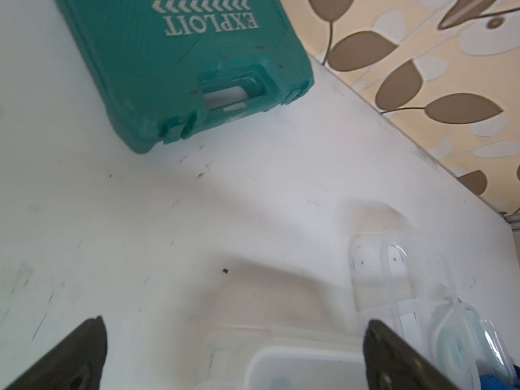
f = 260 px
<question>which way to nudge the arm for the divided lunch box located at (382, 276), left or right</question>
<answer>right</answer>
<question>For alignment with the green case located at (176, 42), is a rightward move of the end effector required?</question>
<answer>no</answer>
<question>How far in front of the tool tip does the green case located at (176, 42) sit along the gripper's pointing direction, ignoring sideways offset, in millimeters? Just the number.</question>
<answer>204</answer>
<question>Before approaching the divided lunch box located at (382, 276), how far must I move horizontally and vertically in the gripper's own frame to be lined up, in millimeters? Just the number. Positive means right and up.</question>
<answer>[207, -185]</answer>
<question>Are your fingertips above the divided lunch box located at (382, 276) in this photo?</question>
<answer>no</answer>
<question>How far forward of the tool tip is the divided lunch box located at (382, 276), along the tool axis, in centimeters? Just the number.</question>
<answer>21.2</answer>
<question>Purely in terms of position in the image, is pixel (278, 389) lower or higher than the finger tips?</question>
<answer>lower</answer>
